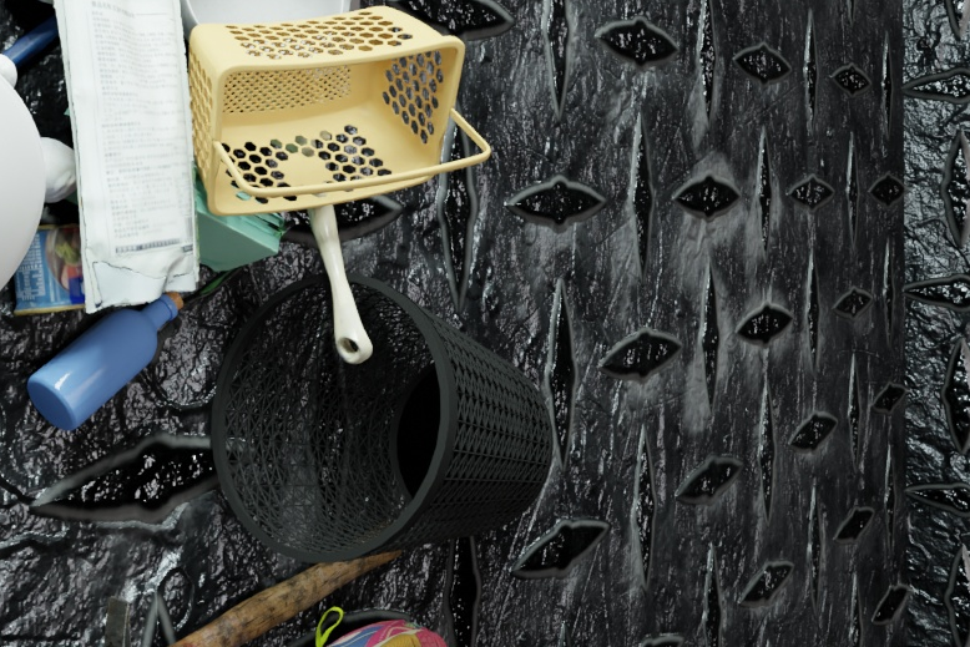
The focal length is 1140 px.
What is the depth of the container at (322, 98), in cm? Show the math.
Edges: (197, 166), (483, 138)
Real size across the line of sight ≈ 20.2 cm
Size in the image = √((483 - 197)² + (166 - 138)²) = 287 px
Distance from the camera = focal length · real size / size in the image = 1140 · 20.2 / 287 = 80.2 cm
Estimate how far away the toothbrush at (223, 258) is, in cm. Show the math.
Edges: (204, 204), (162, 347)
Real size across the line of sight ≈ 12.1 cm
Size in the image = √((204 - 162)² + (347 - 204)²) = 149 px
Distance from the camera = focal length · real size / size in the image = 1140 · 12.1 / 149 = 92.6 cm
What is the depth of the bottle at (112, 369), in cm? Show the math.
Edges: (36, 409), (175, 294)
Real size across the line of sight ≈ 13.1 cm
Size in the image = √((175 - 36)² + (409 - 294)²) = 180 px
Distance from the camera = focal length · real size / size in the image = 1140 · 13.1 / 180 = 83.0 cm
